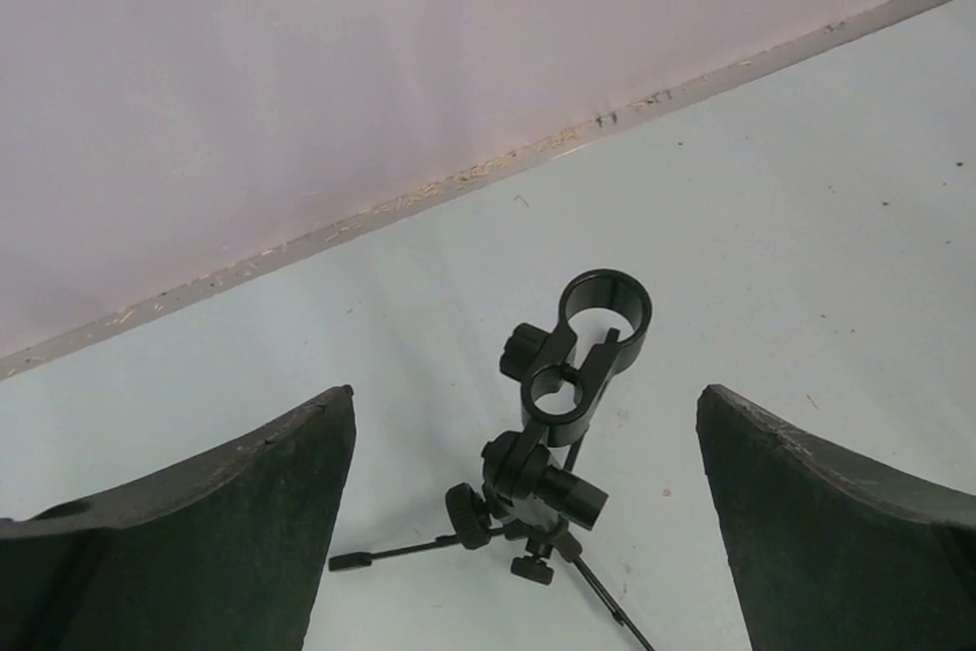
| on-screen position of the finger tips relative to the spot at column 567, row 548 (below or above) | Above. |
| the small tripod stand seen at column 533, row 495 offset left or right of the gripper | 0.002 meters right. |
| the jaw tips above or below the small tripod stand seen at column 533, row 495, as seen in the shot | Above. |
